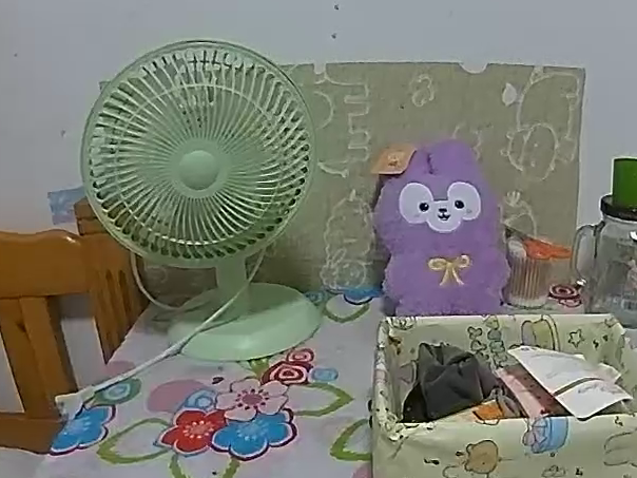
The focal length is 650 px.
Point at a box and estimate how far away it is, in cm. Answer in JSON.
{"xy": [521, 476], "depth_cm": 39.1}
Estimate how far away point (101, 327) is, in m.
0.798
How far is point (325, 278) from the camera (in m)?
0.834
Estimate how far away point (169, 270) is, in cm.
81.9
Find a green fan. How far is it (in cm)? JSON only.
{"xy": [199, 165], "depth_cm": 53.3}
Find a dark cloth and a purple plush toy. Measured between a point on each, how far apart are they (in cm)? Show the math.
Dark cloth: at (449, 381), depth ≈ 45.3 cm
Purple plush toy: at (442, 233), depth ≈ 69.5 cm
Gap in the image plane ≈ 14.0 cm
Depth gap = 69.5 − 45.3 = 24.2 cm
Total distance = √(gap in the image plane² + depth gap²) = √(14.0² + 24.2²) = 28.0 cm
